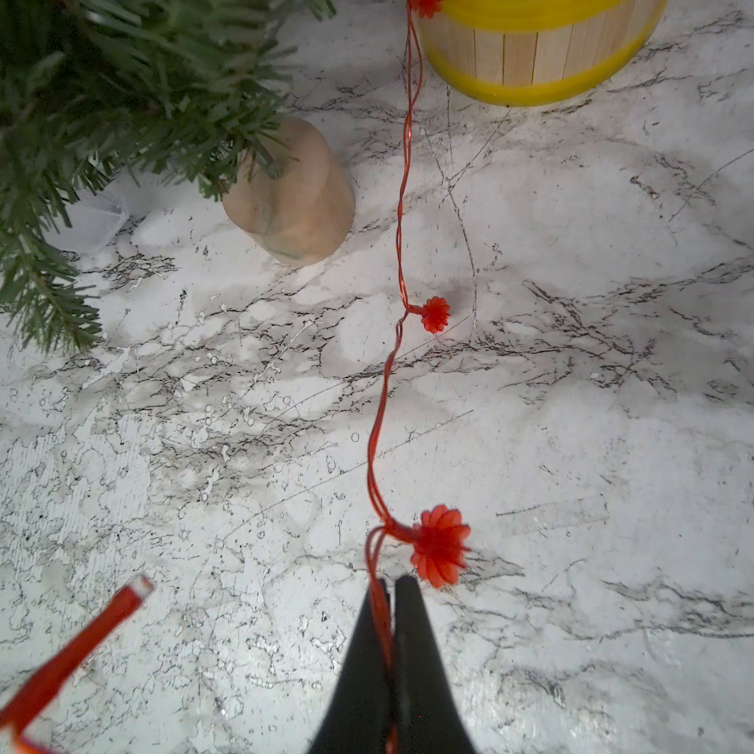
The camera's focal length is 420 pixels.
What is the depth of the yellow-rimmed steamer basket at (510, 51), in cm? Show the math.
True span ≈ 12.9 cm
Edges: (426, 52), (635, 52)
Span in the image = 635 − 426 = 209 px
Depth = focal length × true span / span in the image = 420 × 12.9 / 209 = 25.9 cm
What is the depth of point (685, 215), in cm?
24.6
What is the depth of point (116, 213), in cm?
35.0
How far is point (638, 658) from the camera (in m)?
0.213
